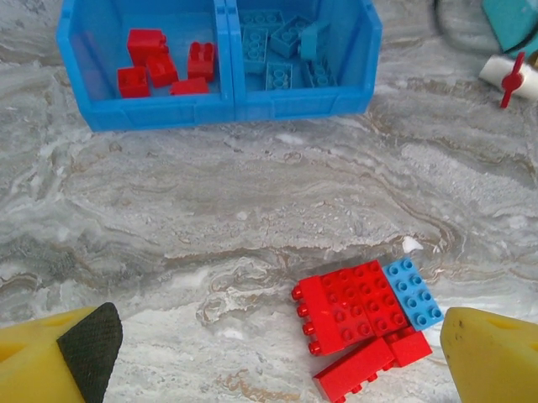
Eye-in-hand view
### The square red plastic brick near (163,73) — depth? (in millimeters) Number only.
395

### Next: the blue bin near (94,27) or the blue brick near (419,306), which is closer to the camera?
blue brick

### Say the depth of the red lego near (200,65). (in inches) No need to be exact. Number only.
16

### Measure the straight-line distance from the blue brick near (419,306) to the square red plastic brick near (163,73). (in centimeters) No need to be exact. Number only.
38

